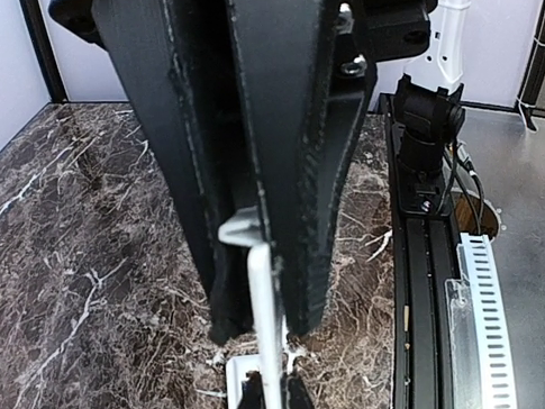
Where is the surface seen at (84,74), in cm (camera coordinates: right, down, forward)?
(-42.6, -29.0, 76.8)

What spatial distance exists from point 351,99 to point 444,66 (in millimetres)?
347

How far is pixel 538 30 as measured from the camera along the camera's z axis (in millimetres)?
514

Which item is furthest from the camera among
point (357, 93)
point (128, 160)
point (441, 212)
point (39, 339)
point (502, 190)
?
point (128, 160)

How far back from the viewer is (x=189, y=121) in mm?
67

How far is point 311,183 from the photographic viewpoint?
6.5cm

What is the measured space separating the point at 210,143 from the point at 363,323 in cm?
34.3

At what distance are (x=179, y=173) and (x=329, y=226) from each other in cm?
3.5

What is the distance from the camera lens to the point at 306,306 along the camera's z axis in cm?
6.8

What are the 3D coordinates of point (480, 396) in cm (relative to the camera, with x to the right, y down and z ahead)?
(19.6, 18.3, 29.8)

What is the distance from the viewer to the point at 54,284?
41.0 centimetres

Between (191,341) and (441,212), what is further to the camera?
(441,212)

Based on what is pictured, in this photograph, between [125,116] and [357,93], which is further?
[125,116]

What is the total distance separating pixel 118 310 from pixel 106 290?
1.30 inches

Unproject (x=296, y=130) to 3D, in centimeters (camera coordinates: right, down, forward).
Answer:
(0.4, -1.2, 6.0)

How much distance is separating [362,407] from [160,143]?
0.32 m

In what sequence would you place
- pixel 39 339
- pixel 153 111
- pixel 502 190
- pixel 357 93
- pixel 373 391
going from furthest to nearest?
1. pixel 502 190
2. pixel 39 339
3. pixel 373 391
4. pixel 357 93
5. pixel 153 111

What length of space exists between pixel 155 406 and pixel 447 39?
0.47 metres

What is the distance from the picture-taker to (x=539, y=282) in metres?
0.38

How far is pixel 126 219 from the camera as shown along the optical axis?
1.586 feet

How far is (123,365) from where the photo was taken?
34.2 centimetres

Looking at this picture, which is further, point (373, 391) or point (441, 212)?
point (441, 212)

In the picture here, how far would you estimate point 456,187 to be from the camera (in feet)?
1.63
